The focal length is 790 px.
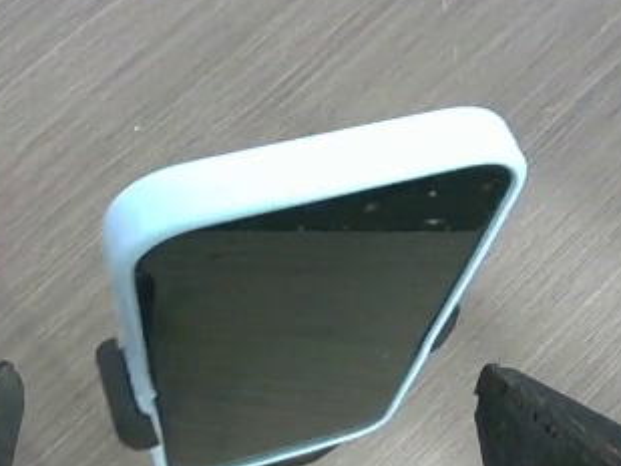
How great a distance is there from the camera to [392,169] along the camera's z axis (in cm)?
13.0

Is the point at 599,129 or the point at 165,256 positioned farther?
the point at 599,129

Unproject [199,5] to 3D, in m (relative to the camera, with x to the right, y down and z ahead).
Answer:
(-0.063, -0.129, 0.452)

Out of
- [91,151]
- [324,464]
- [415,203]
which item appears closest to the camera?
[415,203]

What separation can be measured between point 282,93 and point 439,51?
9.2 centimetres

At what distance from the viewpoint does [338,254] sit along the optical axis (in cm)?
14.5

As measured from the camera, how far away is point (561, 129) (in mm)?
450

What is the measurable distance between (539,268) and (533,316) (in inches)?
1.04

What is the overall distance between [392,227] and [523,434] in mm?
42

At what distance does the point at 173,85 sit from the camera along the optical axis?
439mm

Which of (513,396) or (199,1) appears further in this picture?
(199,1)

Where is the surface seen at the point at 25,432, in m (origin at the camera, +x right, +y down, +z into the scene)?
(-0.145, 0.101, 0.386)

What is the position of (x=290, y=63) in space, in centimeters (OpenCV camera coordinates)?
(-1.2, -9.4, 44.7)

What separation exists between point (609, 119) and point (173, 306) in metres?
0.37

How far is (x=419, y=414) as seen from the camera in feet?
1.32

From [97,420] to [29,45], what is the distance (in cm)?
21.1

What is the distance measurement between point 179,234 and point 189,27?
34.8cm

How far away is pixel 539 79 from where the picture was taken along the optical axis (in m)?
0.46

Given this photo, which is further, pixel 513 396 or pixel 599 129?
pixel 599 129

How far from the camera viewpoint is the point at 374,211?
13.6 cm

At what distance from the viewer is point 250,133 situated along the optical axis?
1.427 ft

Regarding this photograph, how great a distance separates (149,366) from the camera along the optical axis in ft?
0.53

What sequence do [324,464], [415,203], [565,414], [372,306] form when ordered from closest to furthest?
1. [565,414]
2. [415,203]
3. [372,306]
4. [324,464]
